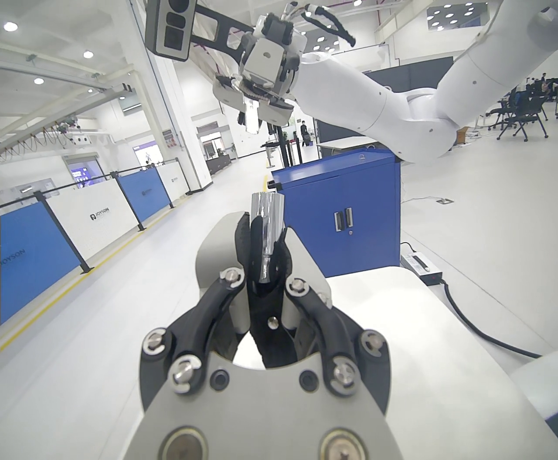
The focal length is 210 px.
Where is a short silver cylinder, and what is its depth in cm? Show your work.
Position in the image: (268, 205)
Edges: (267, 192), (267, 282)
Span in the image = 282 − 192 = 90 px
True span ≈ 5.0 cm
Depth = focal length × true span ÷ span in the image = 210 × 5.0 ÷ 90 = 11.7 cm
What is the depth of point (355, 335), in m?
0.075
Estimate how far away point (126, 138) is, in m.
5.580
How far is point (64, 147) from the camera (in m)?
4.771
